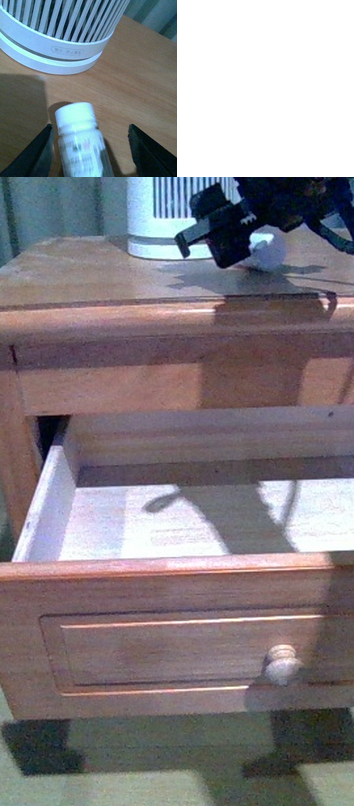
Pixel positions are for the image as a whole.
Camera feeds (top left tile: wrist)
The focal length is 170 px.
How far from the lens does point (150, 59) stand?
1.009 feet

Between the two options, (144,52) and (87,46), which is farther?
(144,52)

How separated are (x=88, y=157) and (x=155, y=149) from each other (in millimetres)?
44

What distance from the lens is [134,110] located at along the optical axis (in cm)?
20.8

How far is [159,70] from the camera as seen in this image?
11.70 inches

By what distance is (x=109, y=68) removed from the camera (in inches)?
9.39

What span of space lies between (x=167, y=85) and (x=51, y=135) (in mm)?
240

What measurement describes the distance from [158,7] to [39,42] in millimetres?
435

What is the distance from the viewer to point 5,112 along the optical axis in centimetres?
14.0

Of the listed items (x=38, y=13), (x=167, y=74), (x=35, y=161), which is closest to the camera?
(x=35, y=161)

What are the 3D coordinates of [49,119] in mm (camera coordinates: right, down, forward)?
(-37, 29, 154)

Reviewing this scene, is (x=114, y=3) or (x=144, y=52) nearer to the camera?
(x=114, y=3)

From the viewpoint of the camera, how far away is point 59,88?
0.602 feet

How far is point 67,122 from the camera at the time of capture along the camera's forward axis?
4.74 inches

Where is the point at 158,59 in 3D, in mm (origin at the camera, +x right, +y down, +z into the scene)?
(131, -55, 322)

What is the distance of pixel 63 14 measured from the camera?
144mm

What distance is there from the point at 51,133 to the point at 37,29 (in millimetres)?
105

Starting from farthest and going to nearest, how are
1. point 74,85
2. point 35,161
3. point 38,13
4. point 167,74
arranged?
point 167,74 → point 74,85 → point 38,13 → point 35,161

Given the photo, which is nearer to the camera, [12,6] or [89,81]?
[12,6]

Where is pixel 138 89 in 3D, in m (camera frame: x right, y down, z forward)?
(0.069, 0.002, 0.237)

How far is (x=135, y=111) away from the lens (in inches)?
8.17

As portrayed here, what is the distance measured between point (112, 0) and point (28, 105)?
4.75 inches

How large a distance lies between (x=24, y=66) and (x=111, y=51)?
0.142m
